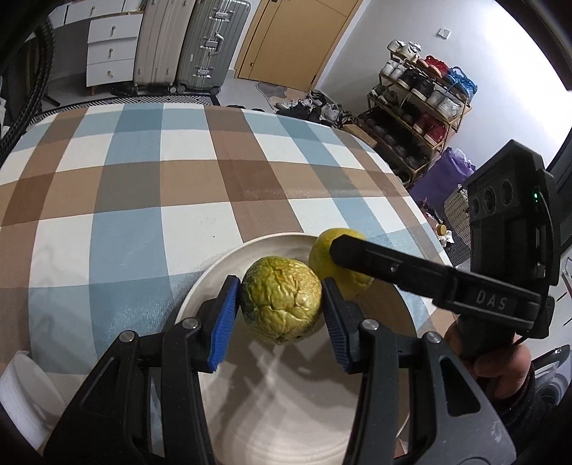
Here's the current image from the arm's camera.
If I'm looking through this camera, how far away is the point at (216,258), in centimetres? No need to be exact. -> 20
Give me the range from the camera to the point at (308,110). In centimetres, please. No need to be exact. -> 174
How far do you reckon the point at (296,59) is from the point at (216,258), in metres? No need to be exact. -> 2.81
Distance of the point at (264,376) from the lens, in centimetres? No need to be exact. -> 14
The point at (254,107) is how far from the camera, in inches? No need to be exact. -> 67
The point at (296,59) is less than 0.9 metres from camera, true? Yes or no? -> no
